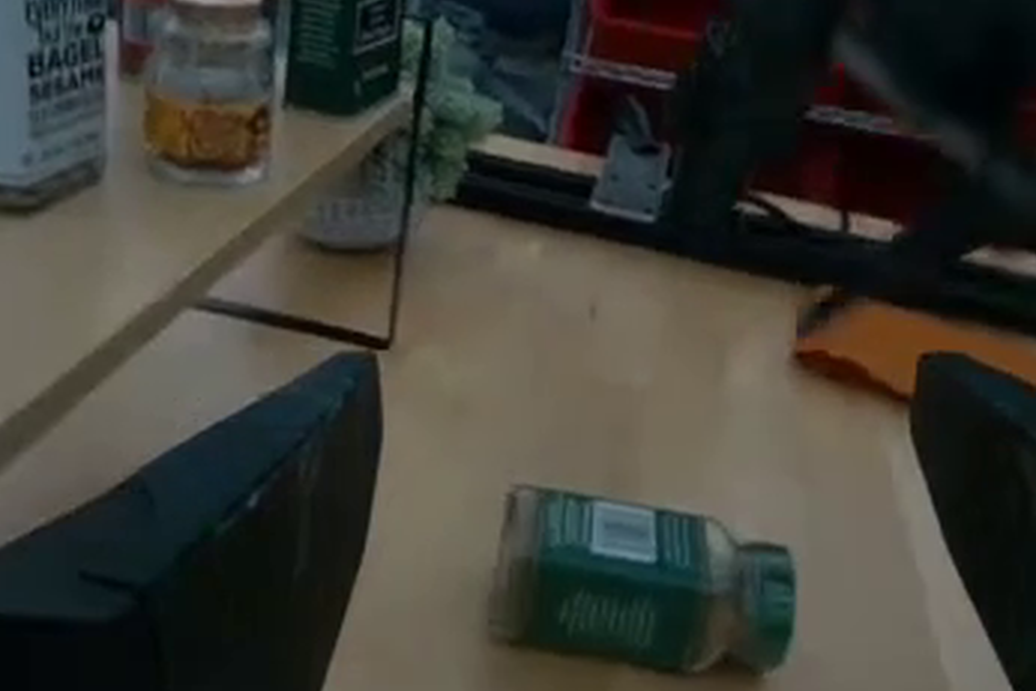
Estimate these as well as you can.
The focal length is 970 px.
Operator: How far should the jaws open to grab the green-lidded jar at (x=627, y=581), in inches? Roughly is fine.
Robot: 2 in
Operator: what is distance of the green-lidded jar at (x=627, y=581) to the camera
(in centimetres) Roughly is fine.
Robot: 34 cm
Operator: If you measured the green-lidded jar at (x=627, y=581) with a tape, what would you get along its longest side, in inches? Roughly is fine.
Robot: 4 in
